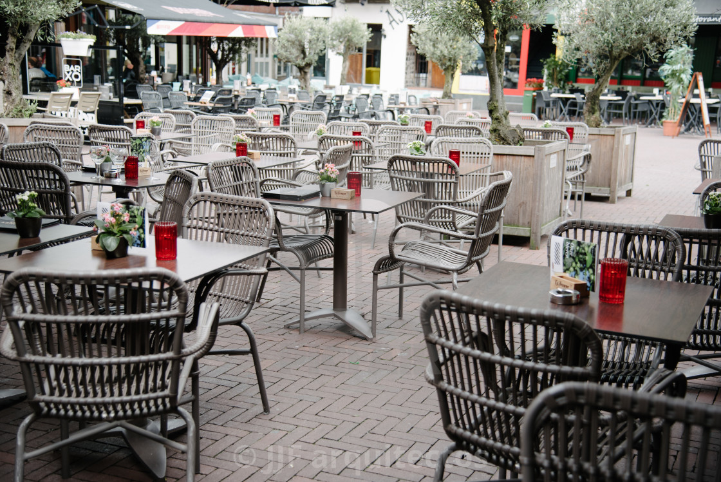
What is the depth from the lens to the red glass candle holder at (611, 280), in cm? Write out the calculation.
Opposite edges: (614, 258), (611, 303)
True span across the view: about 16.4 cm
Span in the image = sqrt((614 - 611)^2 + (303 - 258)^2) = 45 px
Focal length: about 750 px
Depth = focal length * true span / span in the image = 750 * 16.4 / 45 = 273.3 cm
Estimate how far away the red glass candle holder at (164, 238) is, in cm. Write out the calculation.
Opposite edges: (165, 221), (165, 260)
True span across the view: about 15.6 cm
Span in the image = 260 - 221 = 39 px
Depth = focal length * true span / span in the image = 750 * 15.6 / 39 = 300.0 cm
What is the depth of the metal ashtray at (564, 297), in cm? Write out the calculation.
Opposite edges: (549, 294), (580, 298)
True span across the view: about 11.2 cm
Span in the image = sqrt((580 - 549)^2 + (298 - 294)^2) = 31 px
Depth = focal length * true span / span in the image = 750 * 11.2 / 31 = 271.0 cm
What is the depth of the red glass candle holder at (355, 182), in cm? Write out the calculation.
Opposite edges: (356, 171), (356, 196)
True span across the view: about 15.8 cm
Span in the image = 196 - 171 = 25 px
Depth = focal length * true span / span in the image = 750 * 15.8 / 25 = 474.0 cm
